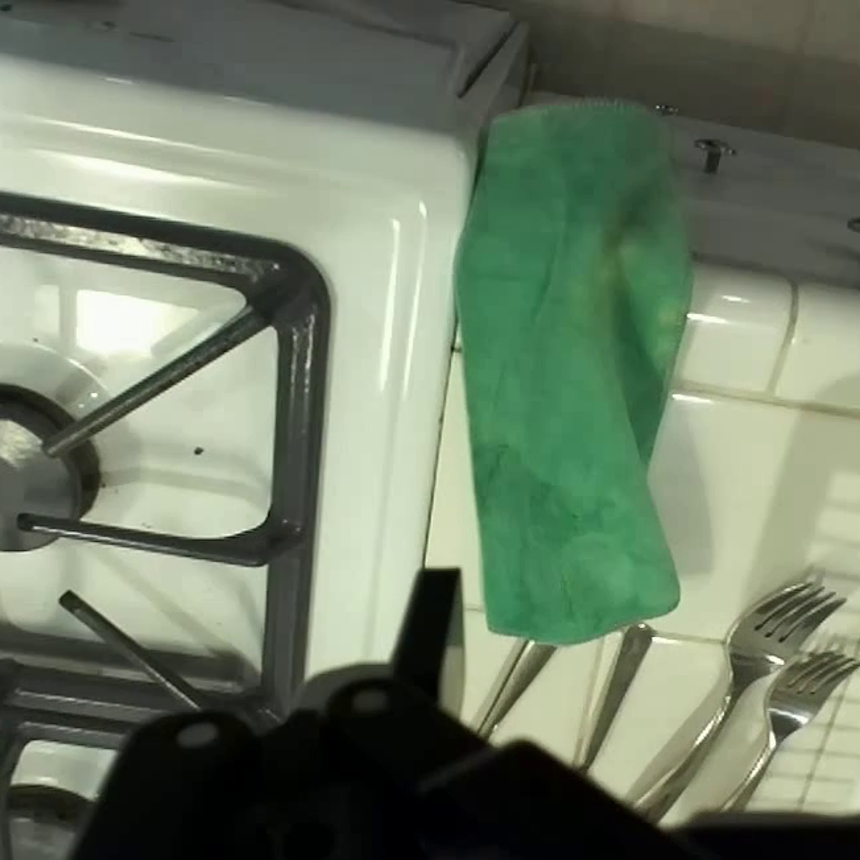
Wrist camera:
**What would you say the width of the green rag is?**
0.076m

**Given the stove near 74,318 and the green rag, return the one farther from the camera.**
The stove

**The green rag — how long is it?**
0.197m

